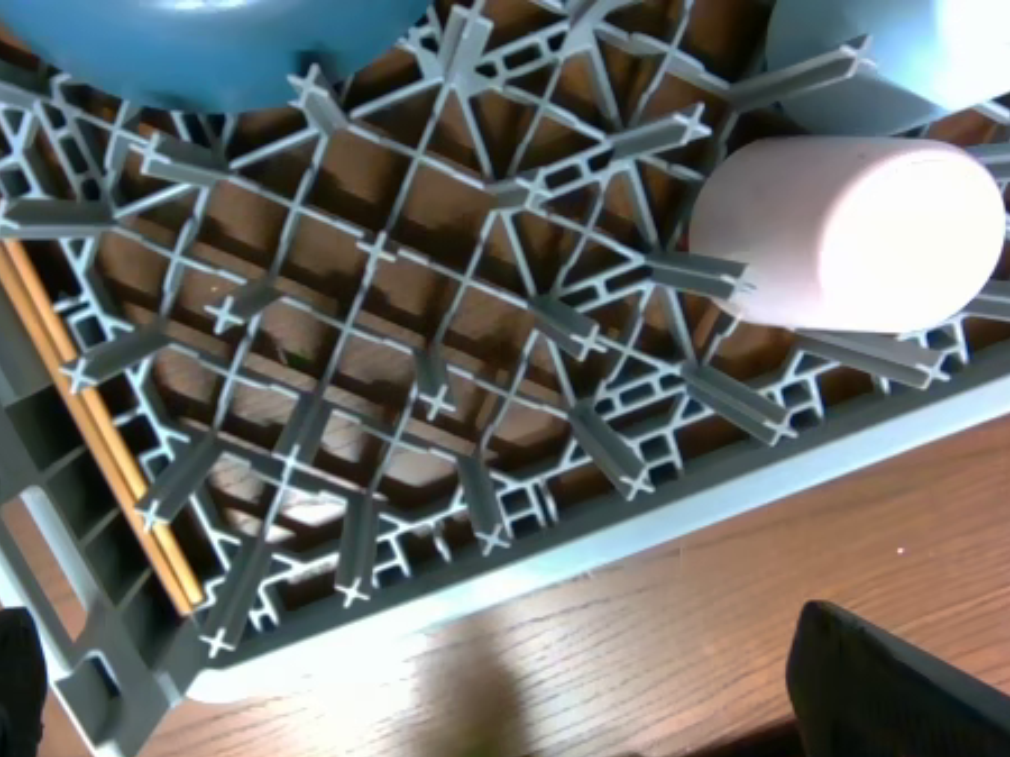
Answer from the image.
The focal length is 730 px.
Operator: How much is the width of the white cup @ column 858, row 221, in centimetres?
Robot: 6.1 cm.
Operator: What's the distance to the white cup @ column 858, row 221 from the camera position, in centimetres?
Robot: 21.5 cm.
